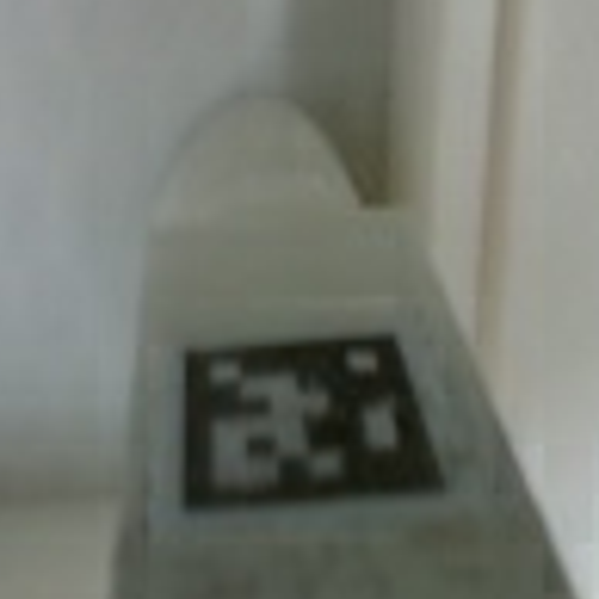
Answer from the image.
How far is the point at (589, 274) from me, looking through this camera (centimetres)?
It's roughly 12.7 cm from the lens.
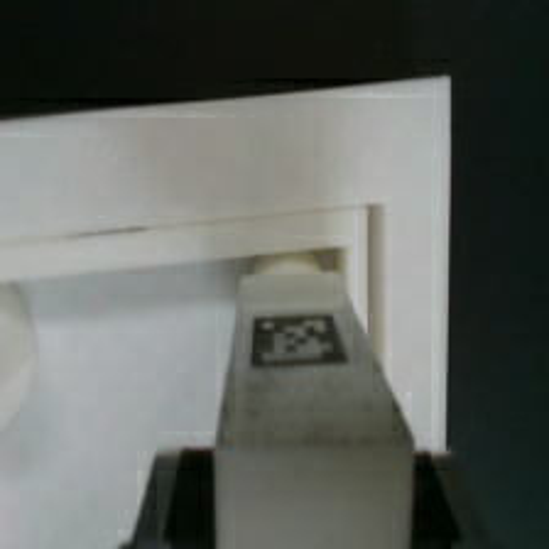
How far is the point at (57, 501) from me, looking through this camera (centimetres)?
It's roughly 15.9 cm from the lens.
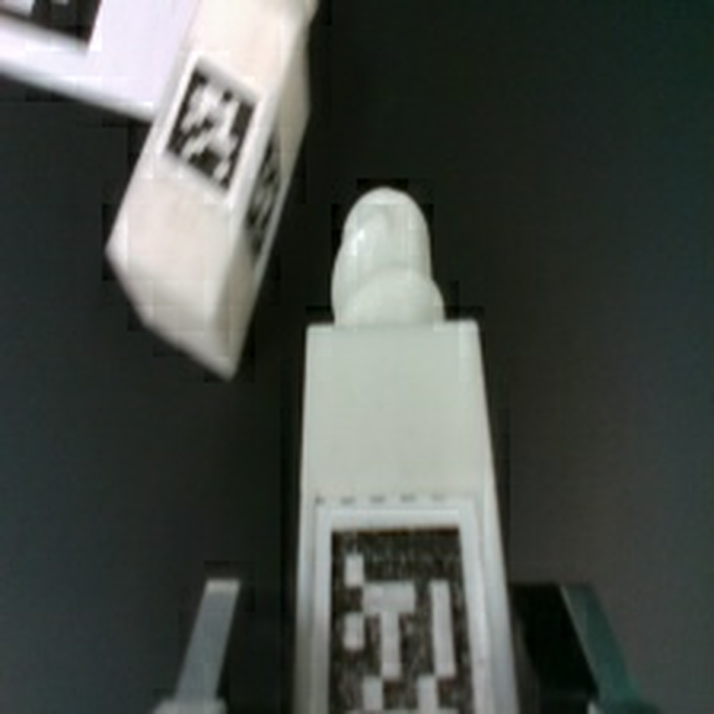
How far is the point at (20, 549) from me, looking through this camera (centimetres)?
It's roughly 14.5 cm from the lens.
